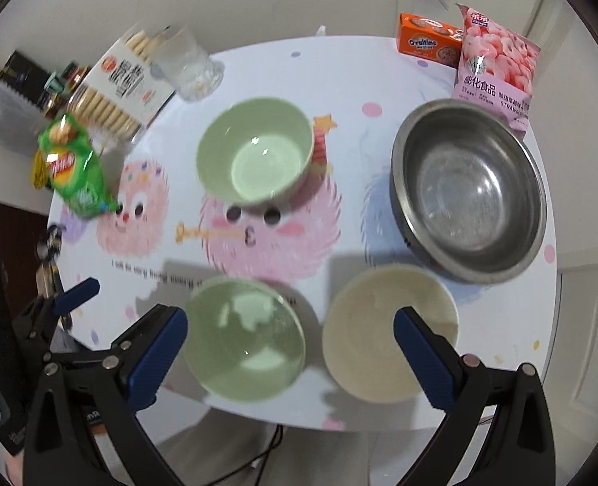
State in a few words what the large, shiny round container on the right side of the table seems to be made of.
Metal, likely stainless steel
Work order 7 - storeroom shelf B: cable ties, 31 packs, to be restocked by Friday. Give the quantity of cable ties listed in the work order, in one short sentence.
The work order lists 31 packs of cable ties.
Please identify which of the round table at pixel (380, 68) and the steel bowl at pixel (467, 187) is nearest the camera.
The steel bowl sits closer.
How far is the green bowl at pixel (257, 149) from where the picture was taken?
About 27.0 centimetres from the camera.
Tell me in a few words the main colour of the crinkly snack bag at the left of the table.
Bright green
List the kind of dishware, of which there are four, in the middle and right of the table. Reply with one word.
Bowls
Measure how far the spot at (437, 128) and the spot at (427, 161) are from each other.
About 3.9 centimetres, straight-line.
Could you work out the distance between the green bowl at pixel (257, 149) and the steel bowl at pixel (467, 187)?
Roughly 24.7 centimetres.
